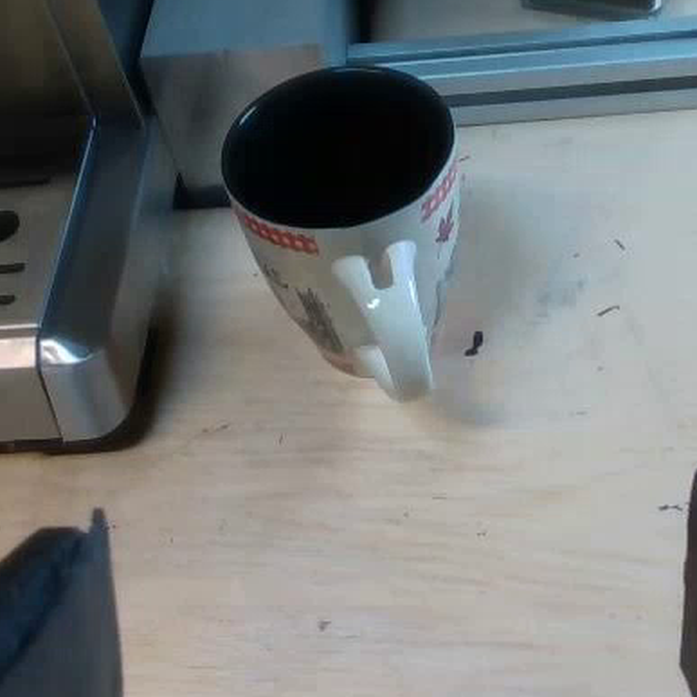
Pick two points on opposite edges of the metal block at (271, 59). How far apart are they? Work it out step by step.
Real span ~ 8.9 cm
Edge pixels: (141, 59), (344, 59)
Span in the image = 344 - 141 = 203 px
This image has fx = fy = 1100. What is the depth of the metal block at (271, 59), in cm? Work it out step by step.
Distance = focal length * real span / span in the image = 1100 * 8.9 / 203 = 48.2 cm
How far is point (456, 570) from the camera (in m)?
0.388
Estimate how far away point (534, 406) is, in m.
0.427
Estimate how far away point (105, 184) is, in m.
0.457
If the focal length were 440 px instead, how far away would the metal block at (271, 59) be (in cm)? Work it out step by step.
Distance = focal length * real span / span in the image = 440 * 8.9 / 203 = 19.3 cm
